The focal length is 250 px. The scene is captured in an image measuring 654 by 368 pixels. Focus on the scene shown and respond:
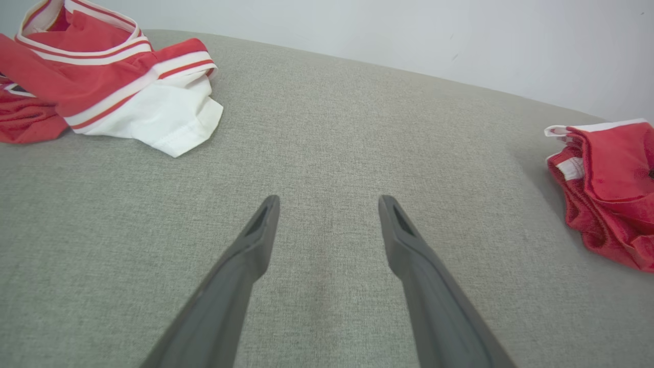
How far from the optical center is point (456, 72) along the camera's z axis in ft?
1.958

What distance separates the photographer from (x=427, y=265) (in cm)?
7.0

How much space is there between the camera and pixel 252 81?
282 millimetres

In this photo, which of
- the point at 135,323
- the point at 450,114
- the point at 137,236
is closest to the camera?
the point at 135,323

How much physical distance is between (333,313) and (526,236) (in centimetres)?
18.2

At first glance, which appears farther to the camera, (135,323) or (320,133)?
(320,133)

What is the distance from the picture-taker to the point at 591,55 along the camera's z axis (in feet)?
1.845

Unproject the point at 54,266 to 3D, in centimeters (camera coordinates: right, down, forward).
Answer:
(-16.0, 5.3, 13.9)

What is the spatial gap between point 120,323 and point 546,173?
0.395 m

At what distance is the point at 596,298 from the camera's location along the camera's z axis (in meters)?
0.193

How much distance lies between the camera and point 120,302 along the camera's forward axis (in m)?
0.136

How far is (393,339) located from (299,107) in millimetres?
216

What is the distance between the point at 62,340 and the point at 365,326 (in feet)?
0.549

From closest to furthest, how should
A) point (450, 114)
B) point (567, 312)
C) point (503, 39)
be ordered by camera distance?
point (567, 312), point (450, 114), point (503, 39)

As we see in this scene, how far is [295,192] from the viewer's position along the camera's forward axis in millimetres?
193

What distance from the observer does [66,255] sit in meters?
0.143

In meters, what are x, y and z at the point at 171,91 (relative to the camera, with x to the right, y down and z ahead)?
(-0.119, -0.067, 0.192)

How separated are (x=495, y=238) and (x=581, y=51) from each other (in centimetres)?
68.6

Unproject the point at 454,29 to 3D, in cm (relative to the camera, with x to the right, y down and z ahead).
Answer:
(28.2, -31.9, 52.7)

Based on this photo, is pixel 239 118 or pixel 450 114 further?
pixel 450 114

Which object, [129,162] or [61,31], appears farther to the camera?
[61,31]

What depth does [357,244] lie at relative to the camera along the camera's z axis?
0.178 meters

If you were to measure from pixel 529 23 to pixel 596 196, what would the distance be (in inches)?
20.37
